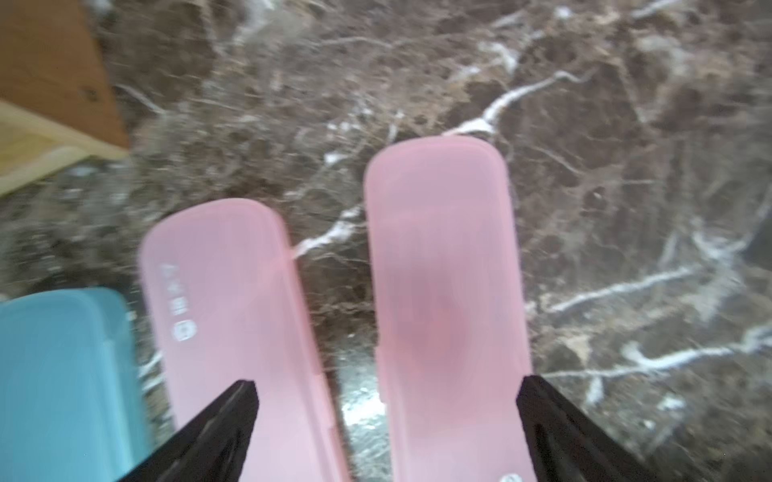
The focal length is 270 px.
Q: If this photo were printed as a transparency, would the pink pencil case at (223, 293) appear on the left or right when viewed face-up?
A: left
Q: Reading the photo right to left like a line of Arabic text, do you come to the blue lid before or after the photo's centre?
A: after
